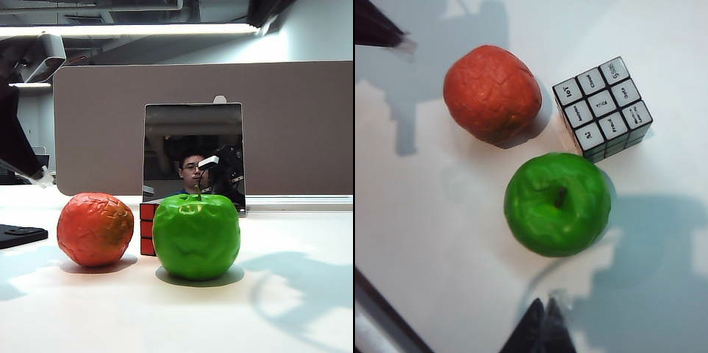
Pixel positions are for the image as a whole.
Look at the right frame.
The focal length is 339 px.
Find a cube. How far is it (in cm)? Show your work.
Position in the image: (602, 108)
Edges: (567, 128), (638, 93)
Apparent span = √((638 − 567)² + (128 − 93)²) = 79 px
Physical span ≈ 5.8 cm
Depth = focal length × physical span / apparent span = 339 × 5.8 / 79 = 24.9 cm
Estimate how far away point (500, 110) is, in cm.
24.8
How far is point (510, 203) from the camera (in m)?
0.239
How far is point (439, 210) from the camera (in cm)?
30.1
